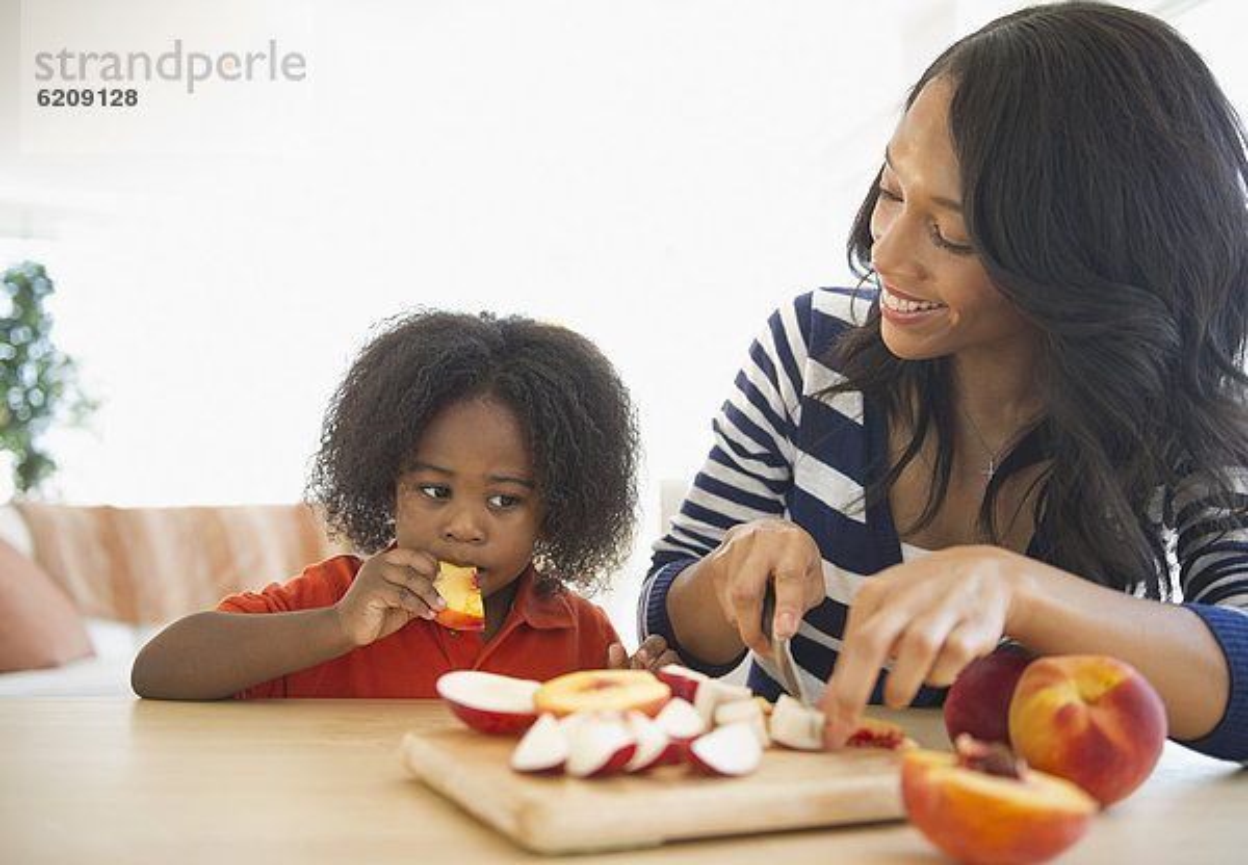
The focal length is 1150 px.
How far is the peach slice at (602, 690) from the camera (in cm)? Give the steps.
Endpoints: (533, 695), (671, 694)
Actual size ≈ 10.3 cm
Size in pixels = sqrt((671 - 533)^2 + (695 - 694)^2) = 138 px
Distance = focal length * actual size / size in pixels = 1150 * 10.3 / 138 = 85.8 cm
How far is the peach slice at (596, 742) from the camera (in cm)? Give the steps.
Endpoints: (567, 745), (637, 745)
Actual size ≈ 4.5 cm
Size in pixels = 637 - 567 = 70 px
Distance = focal length * actual size / size in pixels = 1150 * 4.5 / 70 = 73.9 cm
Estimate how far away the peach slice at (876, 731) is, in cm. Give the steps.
Endpoints: (851, 736), (903, 744)
Actual size ≈ 4.1 cm
Size in pixels = sqrt((903 - 851)^2 + (744 - 736)^2) = 53 px
Distance = focal length * actual size / size in pixels = 1150 * 4.1 / 53 = 89.0 cm
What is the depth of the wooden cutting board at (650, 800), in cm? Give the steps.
Endpoints: (429, 788), (904, 810)
Actual size ≈ 30.1 cm
Size in pixels = sqrt((904 - 429)^2 + (810 - 788)^2) = 476 px
Distance = focal length * actual size / size in pixels = 1150 * 30.1 / 476 = 72.7 cm
